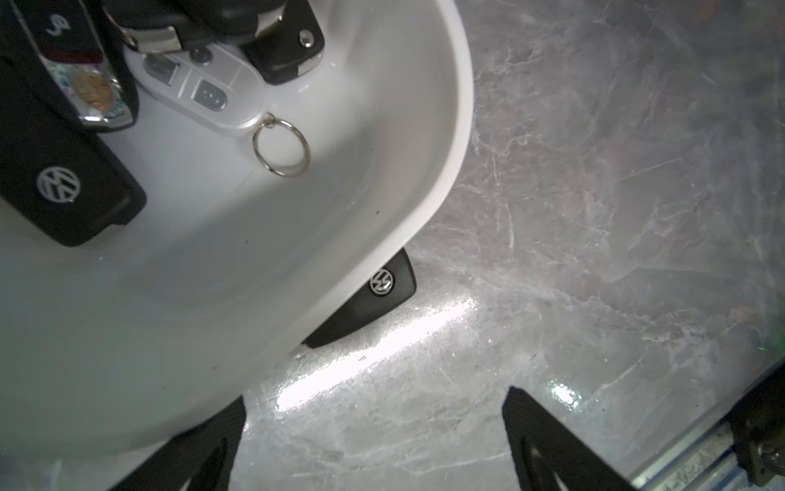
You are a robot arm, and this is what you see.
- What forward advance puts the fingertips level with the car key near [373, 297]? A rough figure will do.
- 2 inches
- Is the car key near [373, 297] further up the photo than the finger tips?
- yes
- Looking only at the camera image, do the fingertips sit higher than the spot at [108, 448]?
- yes
